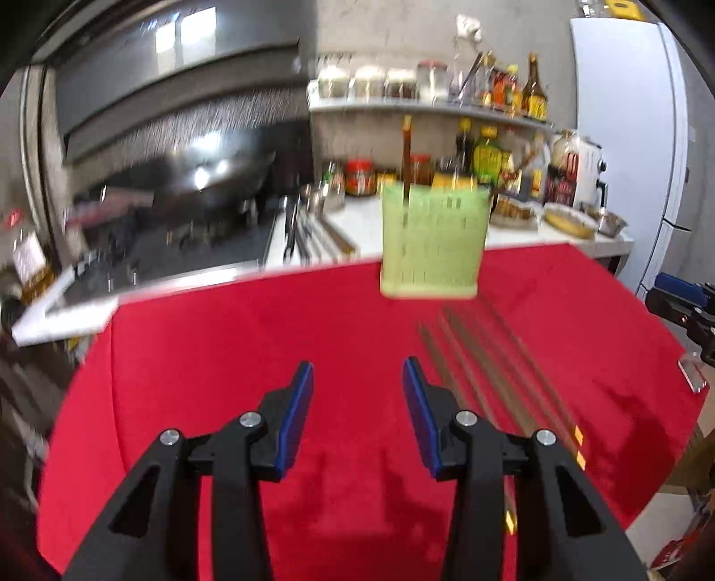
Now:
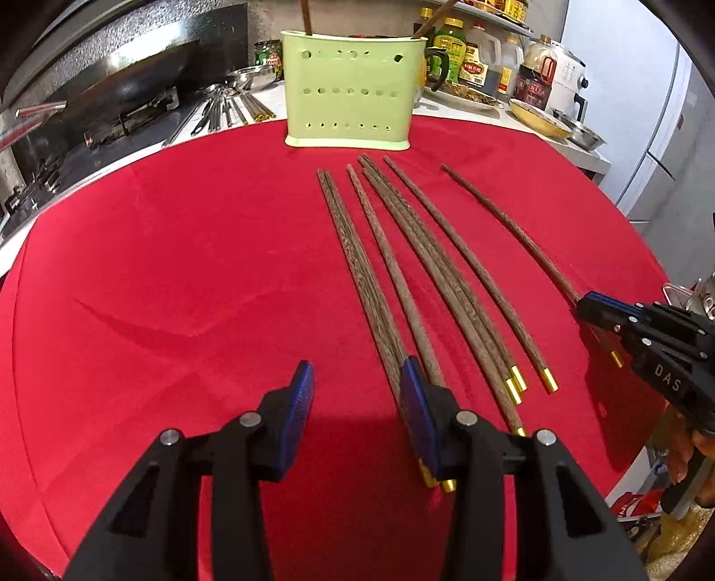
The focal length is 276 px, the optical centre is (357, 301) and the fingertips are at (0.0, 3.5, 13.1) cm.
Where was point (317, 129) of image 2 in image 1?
[409, 283]
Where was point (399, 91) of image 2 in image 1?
[473, 248]
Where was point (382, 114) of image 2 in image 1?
[459, 266]
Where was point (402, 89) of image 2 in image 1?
[475, 247]
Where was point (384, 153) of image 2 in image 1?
[462, 303]
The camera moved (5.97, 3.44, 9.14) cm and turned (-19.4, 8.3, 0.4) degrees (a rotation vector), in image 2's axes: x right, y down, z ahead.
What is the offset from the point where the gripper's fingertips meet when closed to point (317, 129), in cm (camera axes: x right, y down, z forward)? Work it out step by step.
Match in image 1: (409, 283)
Lens distortion: too large to triangulate
Depth by eye ~ 25.0 cm
Right of the camera ~ -4.2 cm
Down from the camera ~ -18.3 cm
From the fingertips = (right, down, depth) - fingertips = (-4.2, -18.3, 25.0) - (0.0, 3.5, 13.1) = (-4.2, -21.8, 11.9) cm
Would closing now pinch that exact spot? no
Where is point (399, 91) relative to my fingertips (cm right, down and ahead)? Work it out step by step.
Match in image 1: (473, 248)
Lens distortion: too large to triangulate
Depth by eye ~ 21.3 cm
Right of the camera ~ 4.2 cm
Down from the camera ~ -20.8 cm
From the fingertips = (right, down, depth) - fingertips = (4.2, -20.8, 21.3) - (0.0, 3.5, 13.1) = (4.2, -24.3, 8.2) cm
Would closing now pinch that exact spot? no
